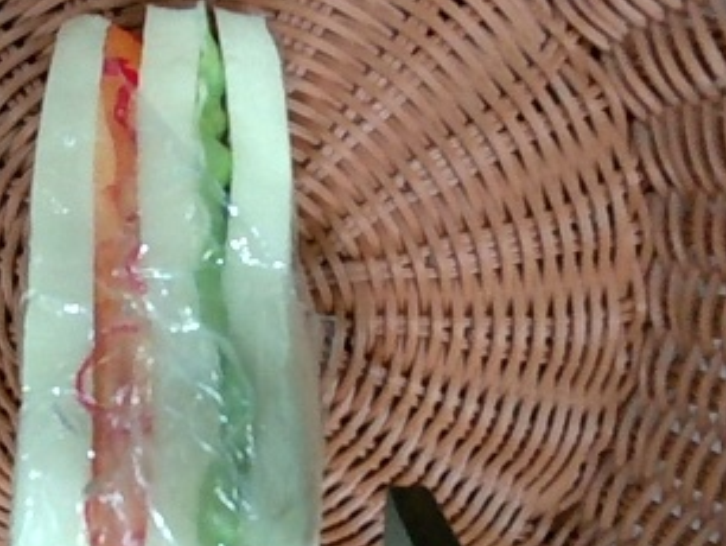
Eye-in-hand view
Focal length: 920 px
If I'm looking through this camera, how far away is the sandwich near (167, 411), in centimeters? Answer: 15 centimetres
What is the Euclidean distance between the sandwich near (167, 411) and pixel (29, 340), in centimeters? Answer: 3 centimetres
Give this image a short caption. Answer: Wrapped sandwich in a wicker basket
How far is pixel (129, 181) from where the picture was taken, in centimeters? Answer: 16 centimetres
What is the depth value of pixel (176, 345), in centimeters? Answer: 15 centimetres
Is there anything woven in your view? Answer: Yes, there is.
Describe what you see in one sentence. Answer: A plastic-wrapped sandwich with orange and green filling layers lies in a brown woven basket, with a dark gripper tip showing at the bottom edge.
